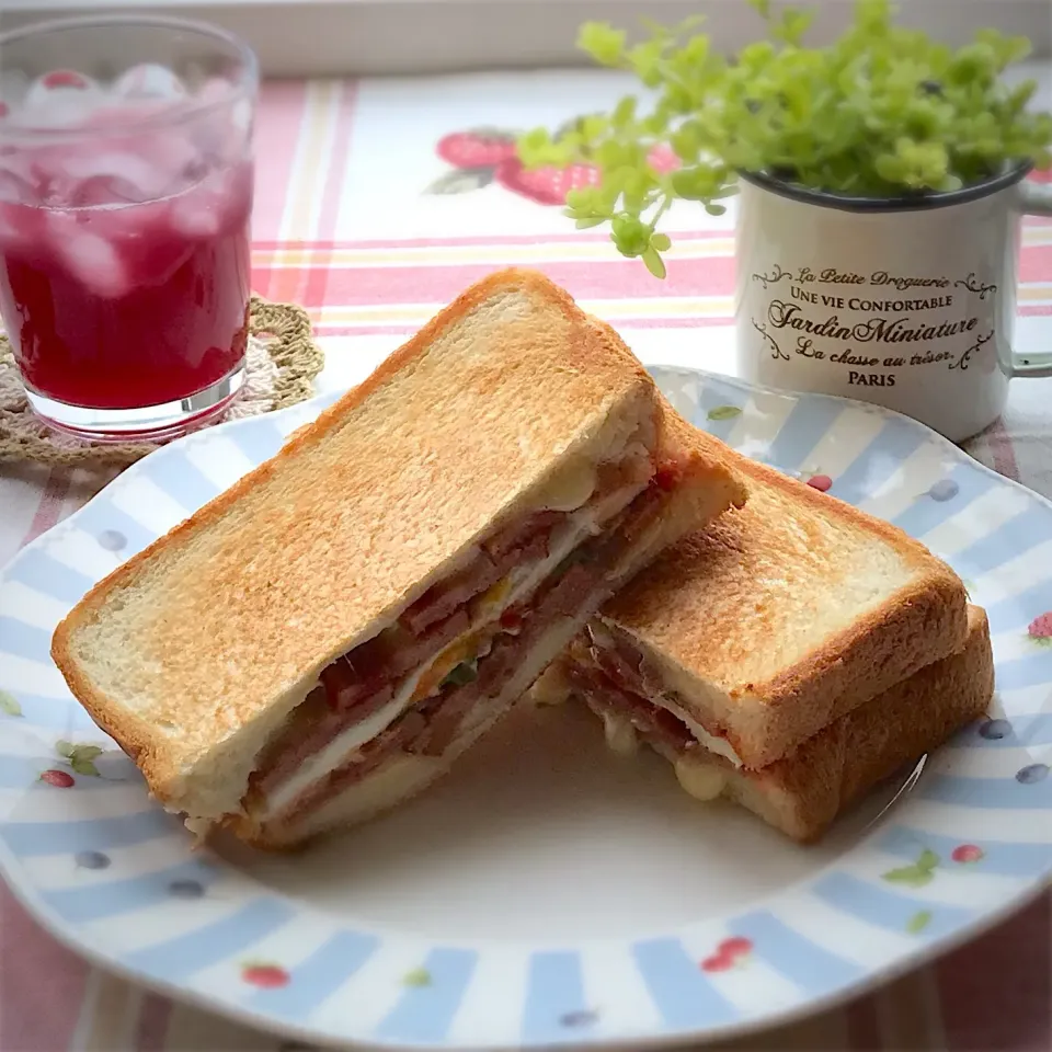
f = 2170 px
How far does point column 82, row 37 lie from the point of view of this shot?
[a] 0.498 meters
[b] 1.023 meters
[a]
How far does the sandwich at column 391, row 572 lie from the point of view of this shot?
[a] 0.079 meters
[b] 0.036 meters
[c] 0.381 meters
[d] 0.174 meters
[c]
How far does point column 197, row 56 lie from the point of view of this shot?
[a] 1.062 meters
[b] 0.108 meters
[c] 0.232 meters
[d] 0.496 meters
[d]
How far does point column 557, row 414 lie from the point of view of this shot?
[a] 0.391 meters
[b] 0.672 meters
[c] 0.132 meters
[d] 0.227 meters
[a]
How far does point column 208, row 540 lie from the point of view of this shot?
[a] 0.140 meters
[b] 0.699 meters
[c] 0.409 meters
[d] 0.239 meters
[c]
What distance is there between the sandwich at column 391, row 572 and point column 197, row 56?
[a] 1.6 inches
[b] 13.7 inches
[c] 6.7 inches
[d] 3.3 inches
[c]
